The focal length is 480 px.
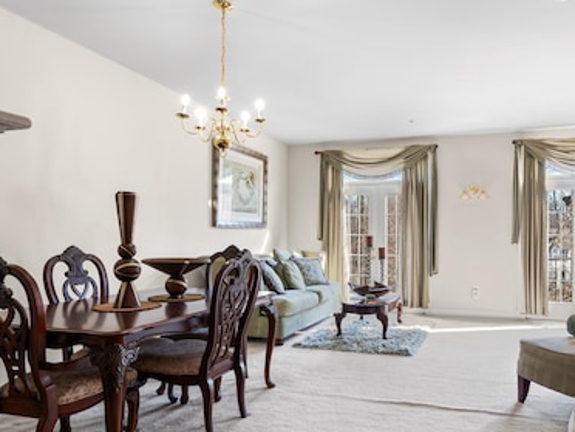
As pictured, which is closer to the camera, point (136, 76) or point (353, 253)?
point (136, 76)

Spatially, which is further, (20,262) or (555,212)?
(555,212)

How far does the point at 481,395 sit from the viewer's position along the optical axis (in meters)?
2.96

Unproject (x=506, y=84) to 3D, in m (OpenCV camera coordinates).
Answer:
(2.03, -1.22, 4.28)

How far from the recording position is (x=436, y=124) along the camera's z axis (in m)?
5.82

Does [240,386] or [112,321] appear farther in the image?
[240,386]

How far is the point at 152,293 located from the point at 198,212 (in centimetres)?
185

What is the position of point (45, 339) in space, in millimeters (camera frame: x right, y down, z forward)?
(-967, 510, 2063)

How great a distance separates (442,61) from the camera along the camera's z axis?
12.6 ft

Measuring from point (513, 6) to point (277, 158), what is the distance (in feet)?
14.7

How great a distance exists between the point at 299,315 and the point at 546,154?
3.73 meters

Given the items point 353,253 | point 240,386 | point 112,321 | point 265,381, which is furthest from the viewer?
point 353,253

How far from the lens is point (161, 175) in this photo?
4.73 m

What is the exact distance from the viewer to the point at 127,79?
4.39 metres

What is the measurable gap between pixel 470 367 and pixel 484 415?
1.05m

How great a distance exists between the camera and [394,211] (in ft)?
22.3

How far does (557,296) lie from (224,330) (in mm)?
4992

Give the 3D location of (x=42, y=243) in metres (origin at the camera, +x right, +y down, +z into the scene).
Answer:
(-1.67, 0.21, 3.58)

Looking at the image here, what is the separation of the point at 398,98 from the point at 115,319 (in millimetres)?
3597

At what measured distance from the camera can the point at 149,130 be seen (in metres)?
4.62

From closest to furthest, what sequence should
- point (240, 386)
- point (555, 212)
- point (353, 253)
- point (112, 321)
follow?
1. point (112, 321)
2. point (240, 386)
3. point (555, 212)
4. point (353, 253)

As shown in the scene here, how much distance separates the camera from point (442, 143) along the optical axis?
643 cm

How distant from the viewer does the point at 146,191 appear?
4.52 meters
